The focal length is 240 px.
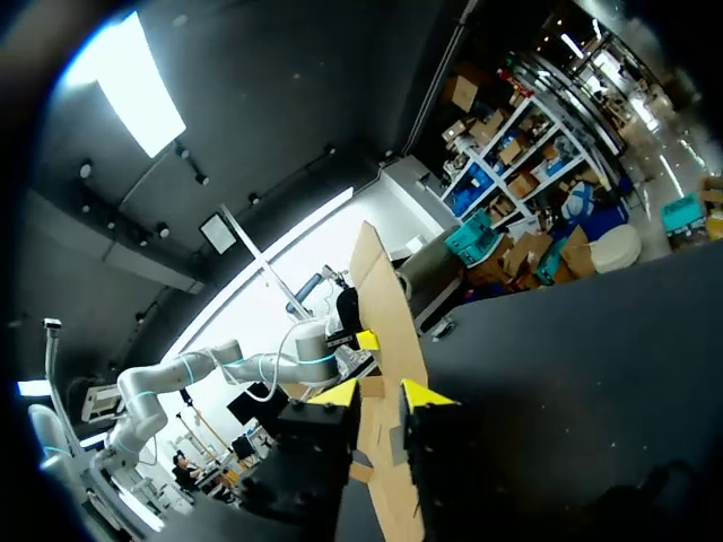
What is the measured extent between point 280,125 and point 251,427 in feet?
13.058

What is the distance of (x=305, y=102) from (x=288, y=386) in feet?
9.819

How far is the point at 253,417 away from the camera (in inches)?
97.29

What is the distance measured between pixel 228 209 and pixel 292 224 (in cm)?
100.5

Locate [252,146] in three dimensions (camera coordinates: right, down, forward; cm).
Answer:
(-144.8, -166.0, 209.7)

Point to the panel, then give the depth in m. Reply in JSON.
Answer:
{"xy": [384, 294], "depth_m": 0.236}

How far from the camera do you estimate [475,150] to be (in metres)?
2.287

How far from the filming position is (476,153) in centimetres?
228.6

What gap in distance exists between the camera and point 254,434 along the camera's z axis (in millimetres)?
2277

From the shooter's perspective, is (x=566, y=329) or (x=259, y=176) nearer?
(x=566, y=329)

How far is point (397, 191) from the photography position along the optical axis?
146.34 inches

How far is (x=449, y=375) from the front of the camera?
497 millimetres

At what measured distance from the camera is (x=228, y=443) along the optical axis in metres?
2.599

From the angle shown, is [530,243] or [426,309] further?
[426,309]

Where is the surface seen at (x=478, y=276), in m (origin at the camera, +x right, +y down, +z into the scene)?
(0.931, -0.122, 2.047)

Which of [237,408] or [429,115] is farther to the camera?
[429,115]

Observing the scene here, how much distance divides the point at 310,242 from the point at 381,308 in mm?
3420

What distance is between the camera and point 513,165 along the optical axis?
6.529ft
